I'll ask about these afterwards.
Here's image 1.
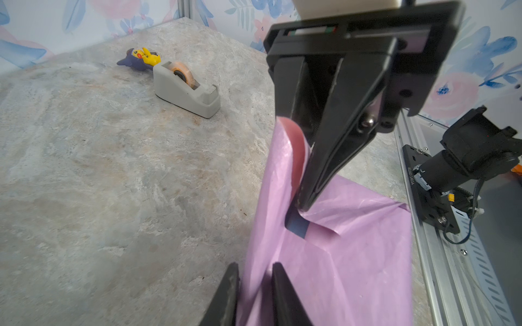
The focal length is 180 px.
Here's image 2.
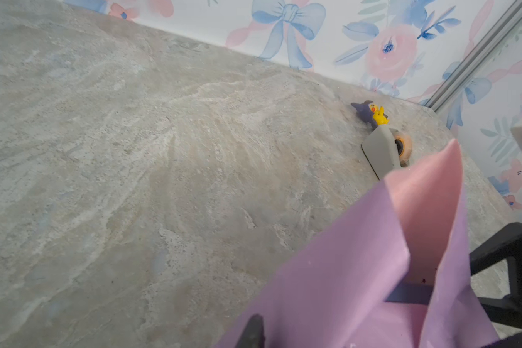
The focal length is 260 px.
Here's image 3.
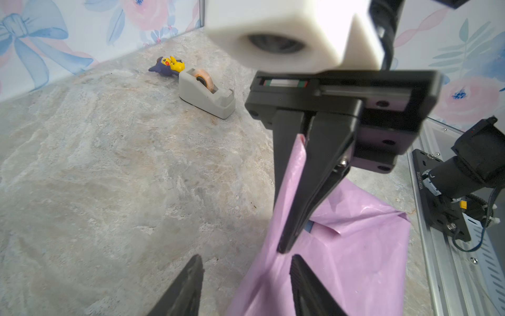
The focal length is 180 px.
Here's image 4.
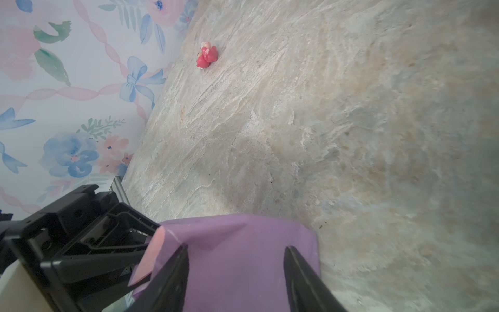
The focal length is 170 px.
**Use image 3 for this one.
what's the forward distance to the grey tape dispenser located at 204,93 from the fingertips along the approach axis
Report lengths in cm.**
approximately 31.4 cm

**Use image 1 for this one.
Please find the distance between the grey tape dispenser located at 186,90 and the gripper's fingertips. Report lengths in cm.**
approximately 31.5 cm

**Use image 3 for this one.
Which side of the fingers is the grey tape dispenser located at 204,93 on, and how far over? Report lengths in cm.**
left by 8.3 cm

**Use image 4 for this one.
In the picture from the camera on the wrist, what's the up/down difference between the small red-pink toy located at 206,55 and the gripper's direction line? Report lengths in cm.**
up by 10.0 cm

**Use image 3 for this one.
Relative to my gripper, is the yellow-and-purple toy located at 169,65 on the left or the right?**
left

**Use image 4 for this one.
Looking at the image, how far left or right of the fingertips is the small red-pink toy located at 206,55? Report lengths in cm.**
left by 6.7 cm

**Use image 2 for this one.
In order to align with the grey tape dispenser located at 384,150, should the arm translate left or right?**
right

